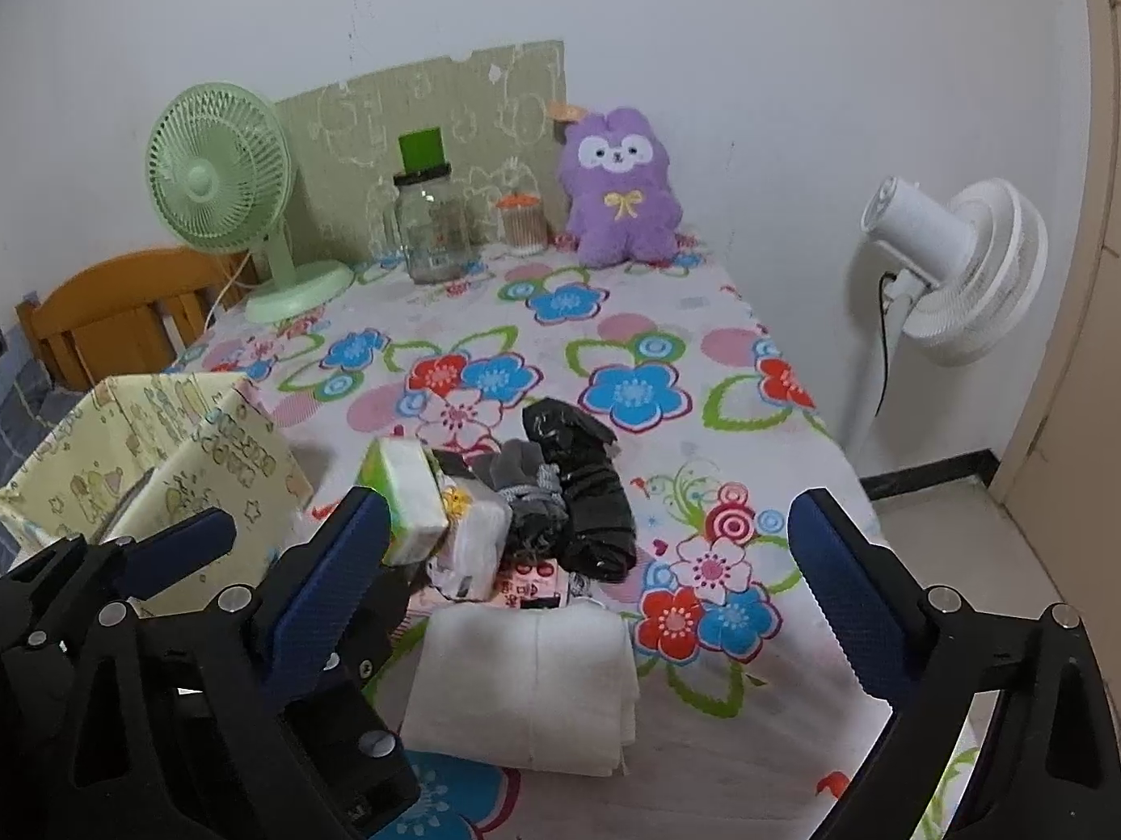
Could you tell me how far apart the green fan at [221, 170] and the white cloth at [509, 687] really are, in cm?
56.5 cm

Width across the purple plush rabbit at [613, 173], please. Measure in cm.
11.8 cm

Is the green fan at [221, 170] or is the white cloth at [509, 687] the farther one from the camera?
The green fan

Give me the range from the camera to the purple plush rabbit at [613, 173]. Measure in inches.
21.9 in

